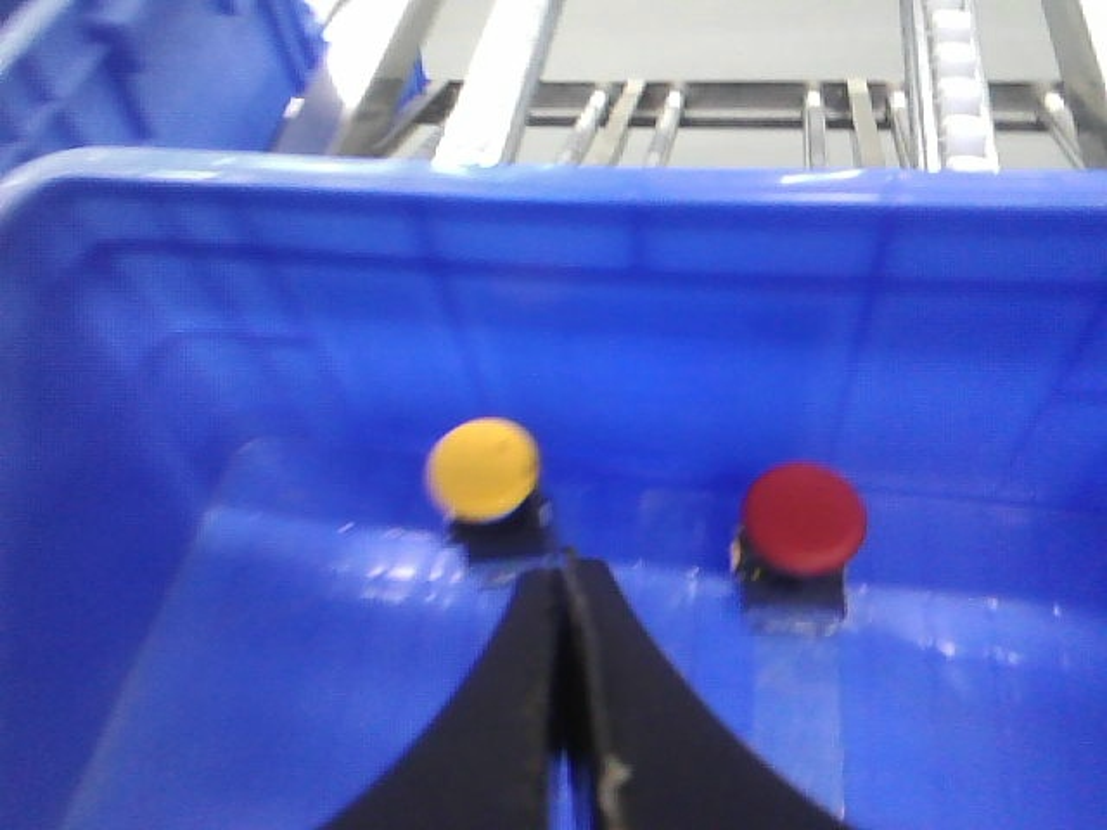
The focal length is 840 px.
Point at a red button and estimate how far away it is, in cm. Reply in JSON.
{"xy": [801, 510], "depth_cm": 26.3}
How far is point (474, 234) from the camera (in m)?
0.258
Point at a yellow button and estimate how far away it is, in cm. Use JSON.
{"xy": [481, 466], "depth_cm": 28.4}
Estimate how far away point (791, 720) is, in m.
0.296
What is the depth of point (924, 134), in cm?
49.6
